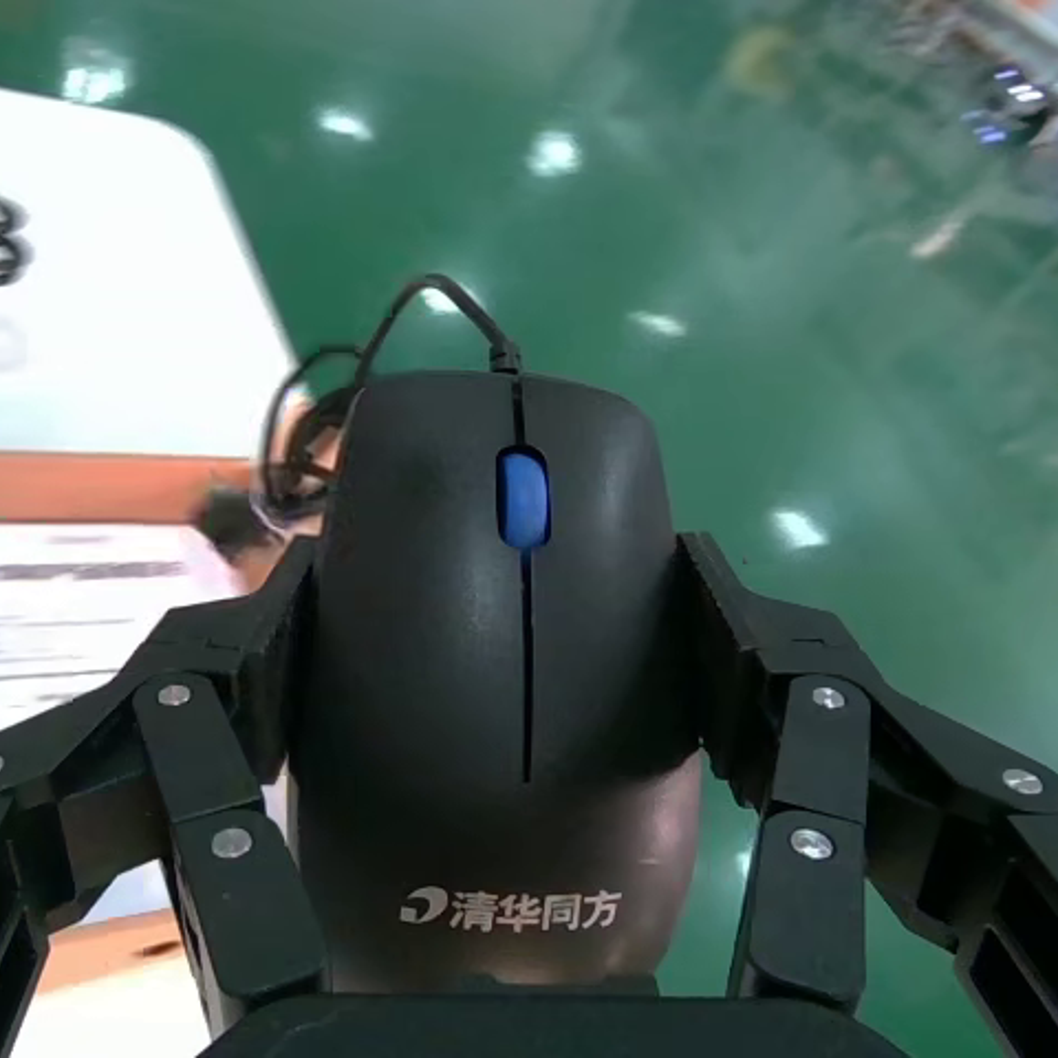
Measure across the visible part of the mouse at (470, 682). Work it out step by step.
True size: about 5.7 cm
Edges: (296, 682), (693, 682)
Size in pixels = 693 - 296 = 397 px
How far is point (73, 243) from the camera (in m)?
0.686
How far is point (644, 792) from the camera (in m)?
0.129
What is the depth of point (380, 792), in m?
0.125
